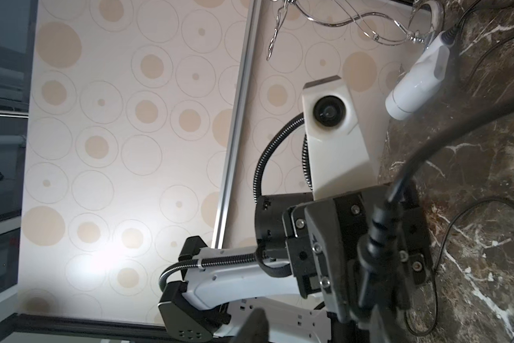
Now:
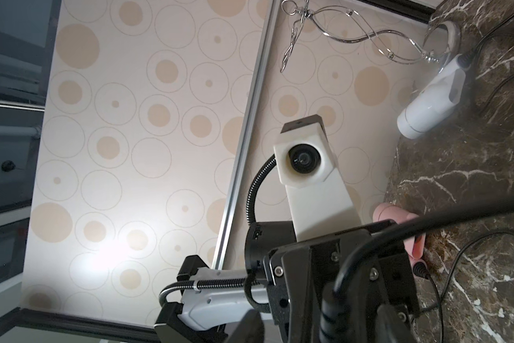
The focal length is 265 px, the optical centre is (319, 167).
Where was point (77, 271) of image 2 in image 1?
[73, 273]
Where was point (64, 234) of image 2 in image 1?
[58, 237]
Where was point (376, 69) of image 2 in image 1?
[363, 54]
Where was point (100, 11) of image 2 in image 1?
[79, 7]
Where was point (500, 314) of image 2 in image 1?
[490, 278]
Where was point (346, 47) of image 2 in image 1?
[331, 32]
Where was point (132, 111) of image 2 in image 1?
[119, 109]
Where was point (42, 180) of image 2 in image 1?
[31, 184]
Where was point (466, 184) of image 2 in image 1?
[453, 158]
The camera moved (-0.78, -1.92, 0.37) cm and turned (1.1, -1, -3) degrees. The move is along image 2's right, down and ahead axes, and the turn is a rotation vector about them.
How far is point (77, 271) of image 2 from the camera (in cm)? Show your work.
Match in image 1: (73, 273)
Lens distortion: small, but non-square pixels can throw off triangulation
Depth by eye ≈ 75.2 cm
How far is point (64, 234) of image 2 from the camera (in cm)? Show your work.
Match in image 1: (58, 237)
Lens distortion: small, but non-square pixels can throw off triangulation
Depth by eye ≈ 73.6 cm
